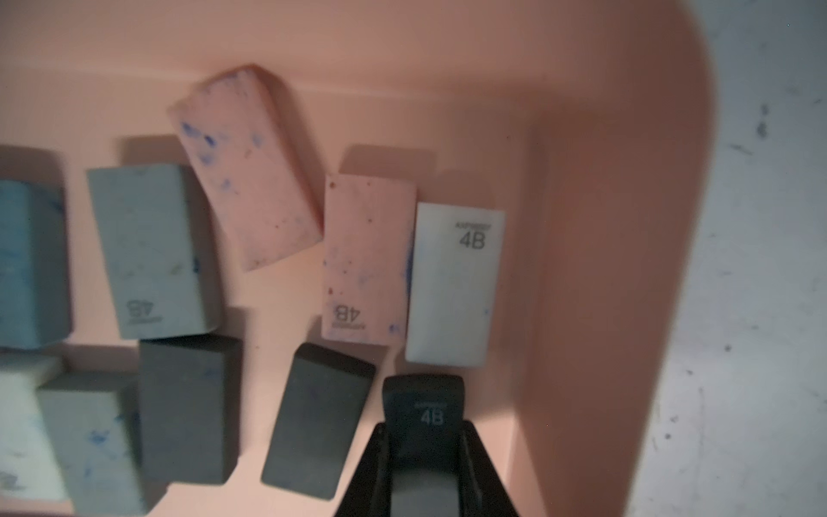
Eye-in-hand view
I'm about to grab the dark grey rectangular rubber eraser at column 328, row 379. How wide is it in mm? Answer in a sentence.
I'd say 24 mm.
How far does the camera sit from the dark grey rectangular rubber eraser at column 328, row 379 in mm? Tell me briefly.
About 85 mm.
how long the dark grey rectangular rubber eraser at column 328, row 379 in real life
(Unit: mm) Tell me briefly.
close to 43 mm
